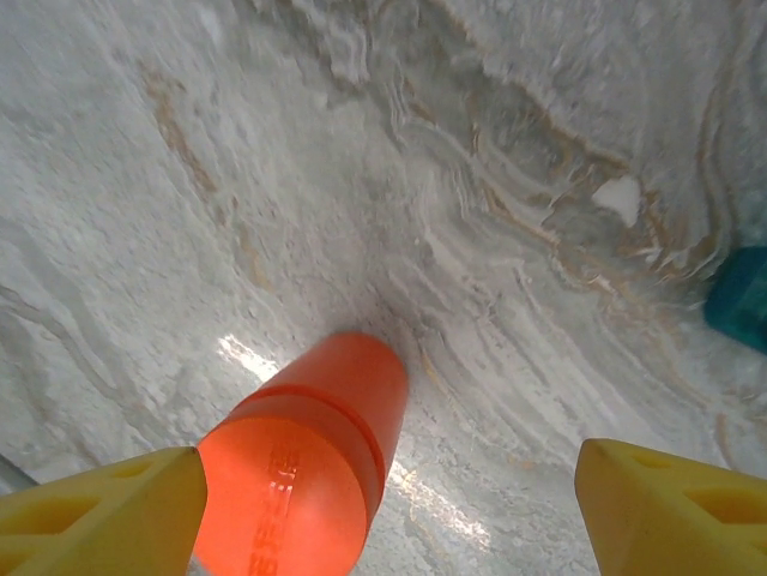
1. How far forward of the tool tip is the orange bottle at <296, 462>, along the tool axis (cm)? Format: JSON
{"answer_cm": 1.6}
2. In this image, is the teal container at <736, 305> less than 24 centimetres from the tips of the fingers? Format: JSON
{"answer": true}
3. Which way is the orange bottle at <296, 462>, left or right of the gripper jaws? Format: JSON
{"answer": "left"}
